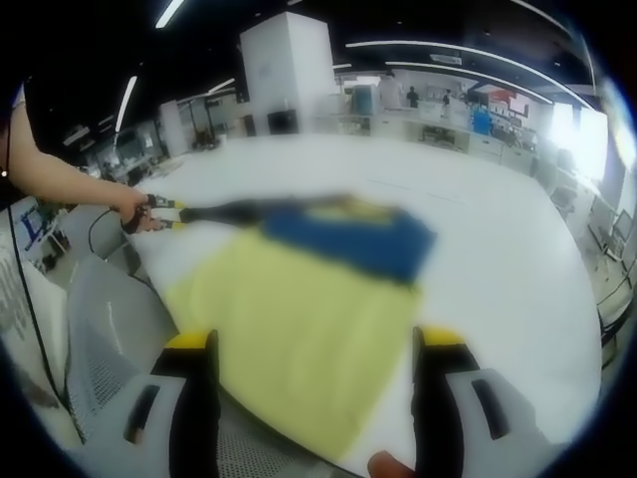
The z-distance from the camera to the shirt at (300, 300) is twenty-eight centimetres.
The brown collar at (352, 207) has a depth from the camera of forty-five centimetres.
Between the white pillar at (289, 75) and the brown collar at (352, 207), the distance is two hundred eighty-nine centimetres.
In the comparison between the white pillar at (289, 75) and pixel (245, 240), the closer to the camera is pixel (245, 240).
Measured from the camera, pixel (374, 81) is three hundred ninety-three centimetres away.
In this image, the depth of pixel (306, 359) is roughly twenty-one centimetres.
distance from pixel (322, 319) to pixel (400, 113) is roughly two hundred eighty-seven centimetres
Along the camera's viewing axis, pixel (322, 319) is twenty-five centimetres out.
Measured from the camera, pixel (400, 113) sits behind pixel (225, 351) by two hundred centimetres.
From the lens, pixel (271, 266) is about thirty-four centimetres away.
